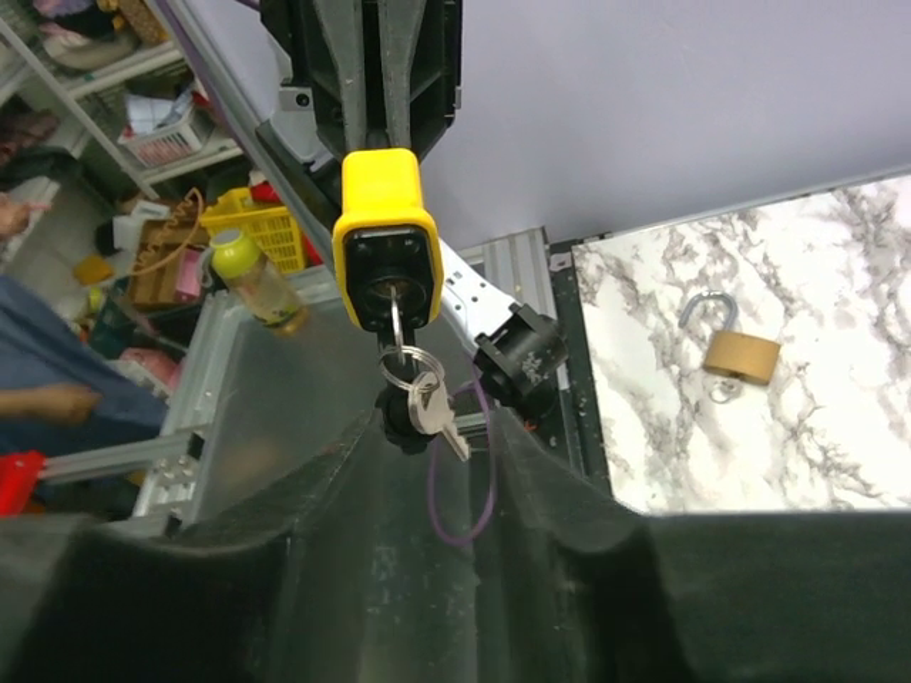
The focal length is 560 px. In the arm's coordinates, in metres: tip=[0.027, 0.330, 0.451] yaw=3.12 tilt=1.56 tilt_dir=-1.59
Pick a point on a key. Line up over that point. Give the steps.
Key: pixel (432, 416)
Going straight down, the gripper lands at: (600, 676)
Gap right in the image ≈ -0.009 m
Gap up in the image ≈ 0.015 m
Image right, in the arm's axes = (cos(yaw), sin(yaw)) = (cos(3.12), sin(3.12)) = (-1.000, 0.022)
Image up, in the arm's axes = (-sin(yaw), cos(yaw)) = (-0.022, -1.000)
Move = gap right · image right + gap up · image up = -0.009 · (-1.000, 0.022) + 0.015 · (-0.022, -1.000) = (0.009, -0.015) m
Goal = tip + move = (0.027, 0.330) + (0.009, -0.015) = (0.036, 0.315) m
Distance to move = √(0.009² + (-0.015)²) = 0.017 m
Already lined up (within 0.02 m)? 0.017 < 0.02, so yes
